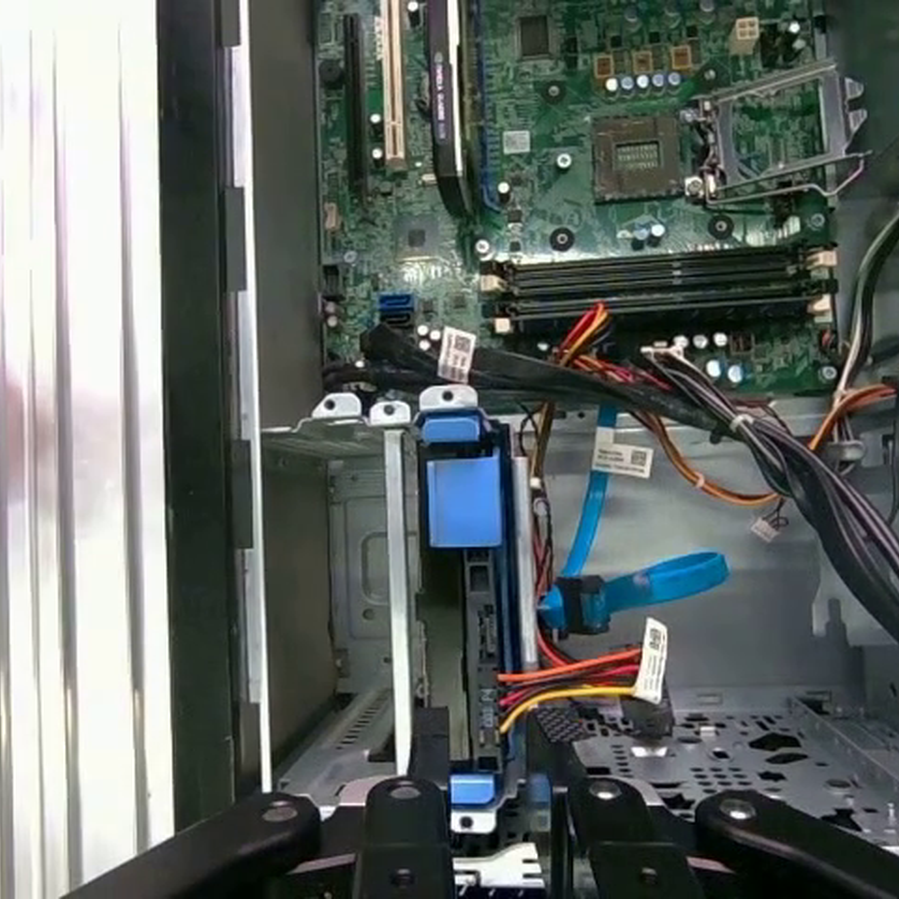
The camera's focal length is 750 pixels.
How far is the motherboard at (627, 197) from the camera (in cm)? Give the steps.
True span ~ 24.6 cm
Edge pixels: (323, 197), (832, 197)
Span in the image = 832 - 323 = 509 px
Depth = focal length * true span / span in the image = 750 * 24.6 / 509 = 36.2 cm
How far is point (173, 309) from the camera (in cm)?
21.6
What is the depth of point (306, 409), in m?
0.323
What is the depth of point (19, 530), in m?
0.410
